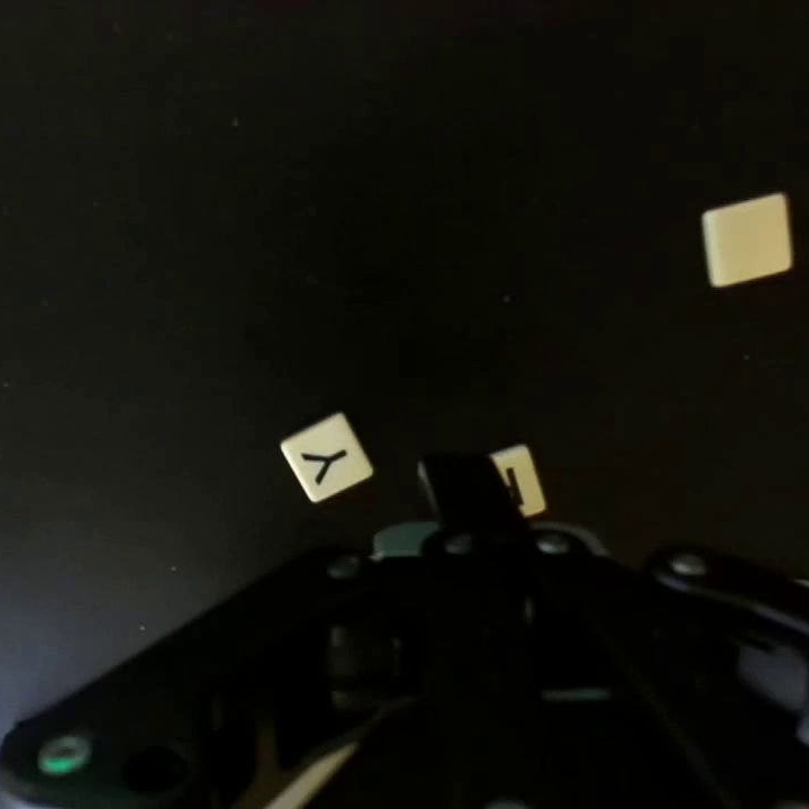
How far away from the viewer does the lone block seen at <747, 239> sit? 20.4 cm.
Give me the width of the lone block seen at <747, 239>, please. 2.1 cm.
